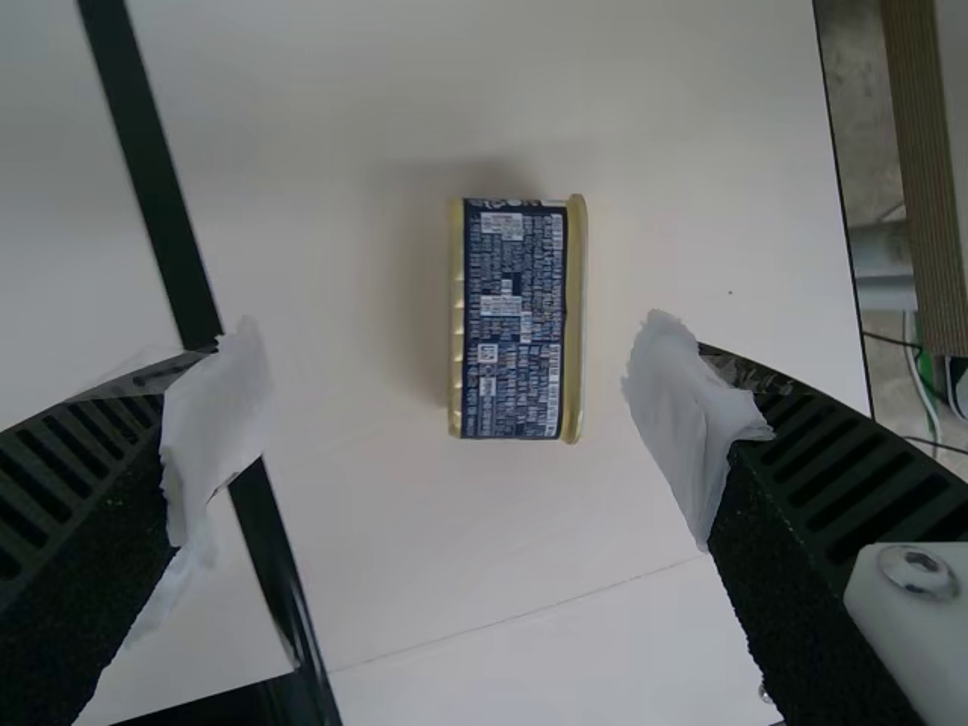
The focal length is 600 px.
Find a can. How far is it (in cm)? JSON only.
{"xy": [515, 319], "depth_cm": 21.6}
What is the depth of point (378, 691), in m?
0.290
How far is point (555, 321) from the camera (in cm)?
21.8
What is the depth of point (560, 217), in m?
0.212
